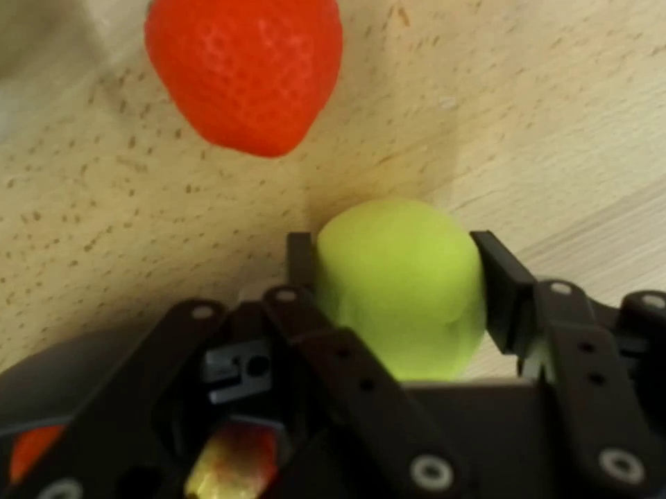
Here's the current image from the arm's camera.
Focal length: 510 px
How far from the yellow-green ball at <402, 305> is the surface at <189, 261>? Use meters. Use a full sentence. The surface at <189, 261> and the yellow-green ball at <402, 305> are 0.082 m apart.
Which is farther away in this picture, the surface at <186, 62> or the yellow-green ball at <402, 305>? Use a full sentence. Of the pair the surface at <186, 62> and the yellow-green ball at <402, 305>, the one farther out is the yellow-green ball at <402, 305>.
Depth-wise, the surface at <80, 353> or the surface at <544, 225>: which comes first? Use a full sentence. Of the two, the surface at <80, 353> and the surface at <544, 225>, the one nearest the camera is the surface at <80, 353>.
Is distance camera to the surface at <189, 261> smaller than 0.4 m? yes
